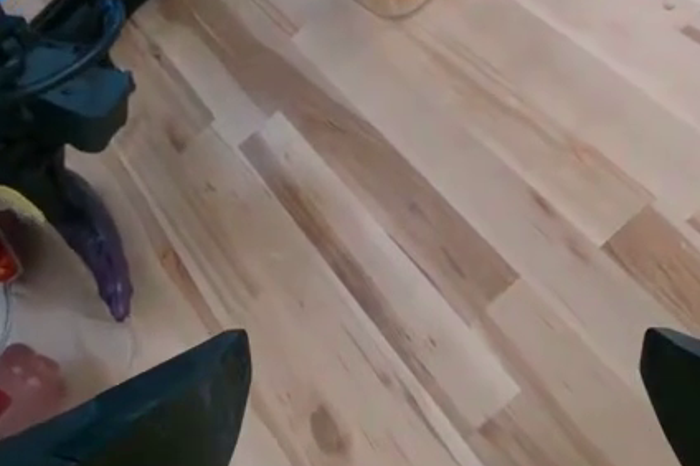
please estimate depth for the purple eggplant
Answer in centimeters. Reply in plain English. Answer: About 40.7 cm.
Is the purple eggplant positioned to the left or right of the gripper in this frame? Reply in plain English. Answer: The answer is left.
